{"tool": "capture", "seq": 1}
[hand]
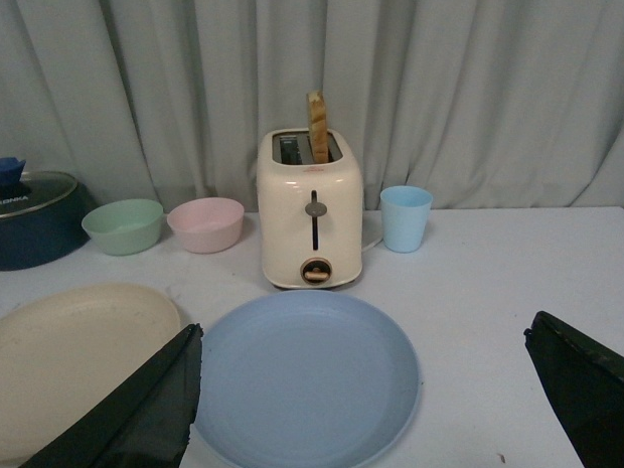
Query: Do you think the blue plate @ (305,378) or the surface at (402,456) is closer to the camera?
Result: surface at (402,456)
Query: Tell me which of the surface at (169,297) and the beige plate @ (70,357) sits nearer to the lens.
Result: beige plate @ (70,357)
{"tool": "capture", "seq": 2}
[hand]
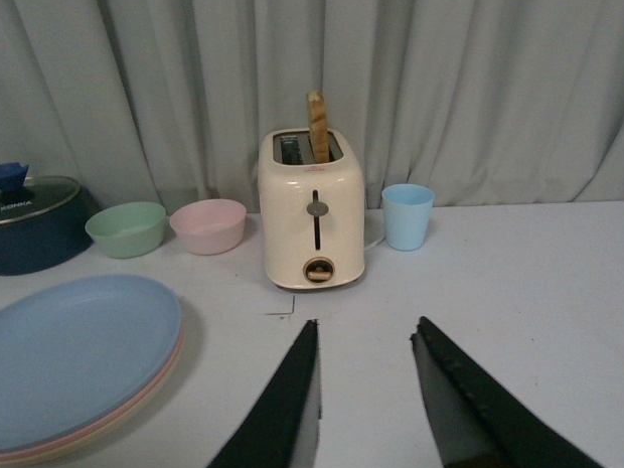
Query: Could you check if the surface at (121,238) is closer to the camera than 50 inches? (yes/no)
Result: yes
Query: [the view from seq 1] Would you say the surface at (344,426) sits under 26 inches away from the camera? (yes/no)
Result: yes
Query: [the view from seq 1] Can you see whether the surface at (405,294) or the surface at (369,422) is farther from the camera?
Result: surface at (405,294)
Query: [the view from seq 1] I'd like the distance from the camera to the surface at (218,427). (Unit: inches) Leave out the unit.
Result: 13.8
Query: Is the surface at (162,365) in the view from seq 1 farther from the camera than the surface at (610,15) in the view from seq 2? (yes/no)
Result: no
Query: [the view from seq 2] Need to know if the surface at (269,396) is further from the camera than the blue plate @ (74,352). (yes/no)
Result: no
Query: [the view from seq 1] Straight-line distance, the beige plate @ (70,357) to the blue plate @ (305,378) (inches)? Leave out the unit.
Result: 9.9
